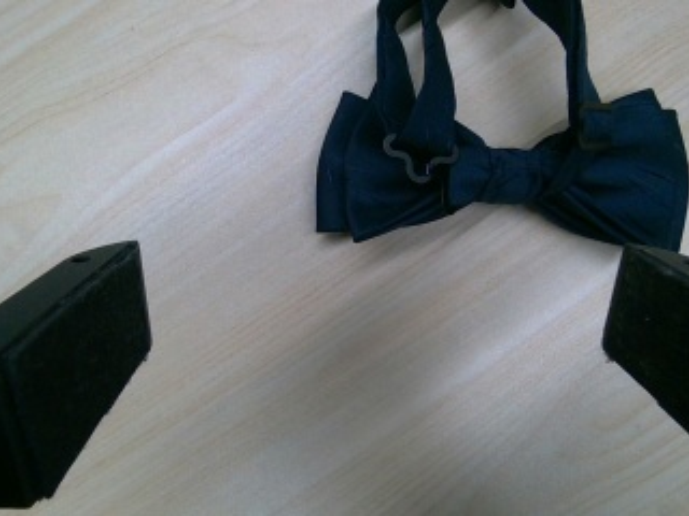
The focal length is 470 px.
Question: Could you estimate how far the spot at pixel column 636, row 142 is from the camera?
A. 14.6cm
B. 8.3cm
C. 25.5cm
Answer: A

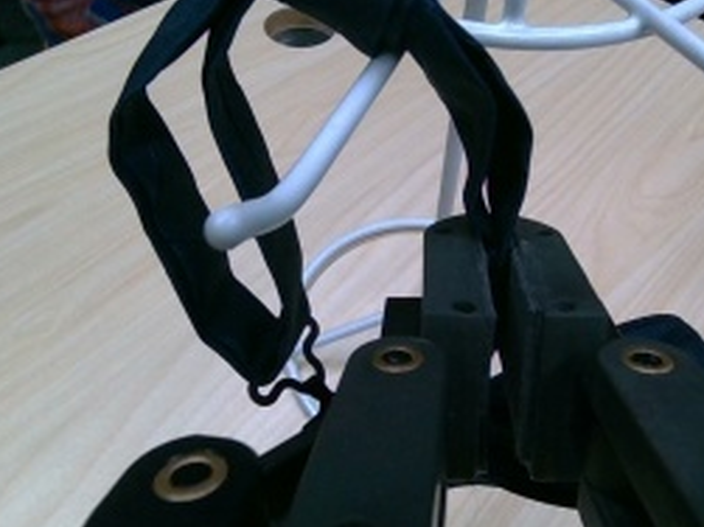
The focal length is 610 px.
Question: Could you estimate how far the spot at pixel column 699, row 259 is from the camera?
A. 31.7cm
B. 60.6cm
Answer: A

